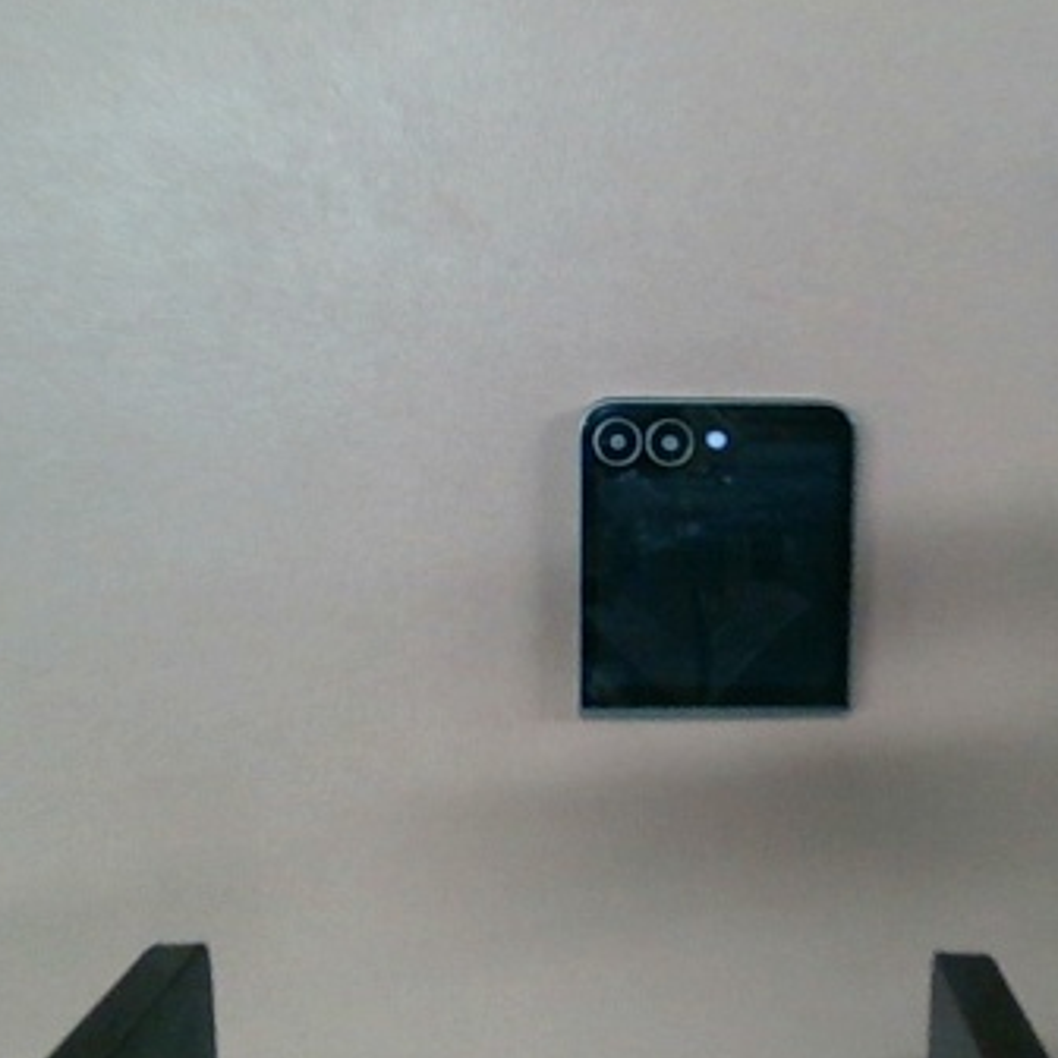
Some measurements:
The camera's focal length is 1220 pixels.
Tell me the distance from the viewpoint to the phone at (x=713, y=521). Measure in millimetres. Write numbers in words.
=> Three hundred sixteen millimetres.
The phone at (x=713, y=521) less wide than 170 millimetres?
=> Yes.
